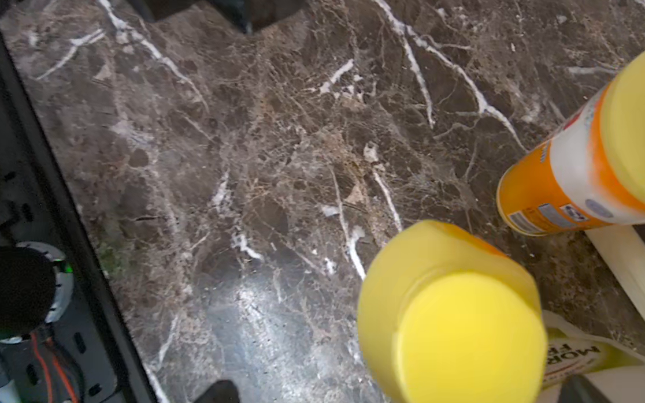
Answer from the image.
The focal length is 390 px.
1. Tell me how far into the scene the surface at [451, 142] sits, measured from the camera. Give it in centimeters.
30.6 centimeters.
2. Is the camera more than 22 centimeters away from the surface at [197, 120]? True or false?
True.
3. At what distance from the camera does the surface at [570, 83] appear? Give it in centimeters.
28.9 centimeters.
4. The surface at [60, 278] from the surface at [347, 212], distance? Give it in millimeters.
221 millimeters.
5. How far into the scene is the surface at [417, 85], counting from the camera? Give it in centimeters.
31.9 centimeters.
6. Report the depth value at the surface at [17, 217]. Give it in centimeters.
36.6 centimeters.
